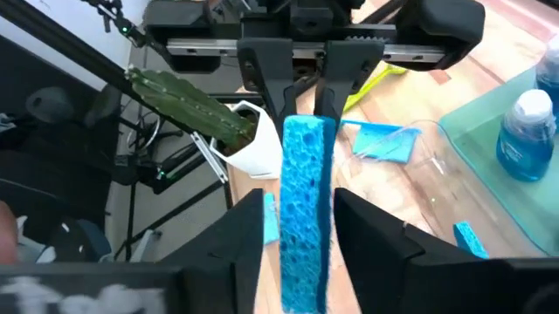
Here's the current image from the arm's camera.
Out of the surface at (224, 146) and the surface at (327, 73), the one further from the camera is the surface at (224, 146).
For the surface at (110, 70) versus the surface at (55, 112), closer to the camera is the surface at (110, 70).
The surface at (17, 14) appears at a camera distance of 473mm.
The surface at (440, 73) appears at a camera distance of 543mm.
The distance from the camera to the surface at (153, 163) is 862mm.
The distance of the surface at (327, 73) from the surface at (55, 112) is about 2899mm.
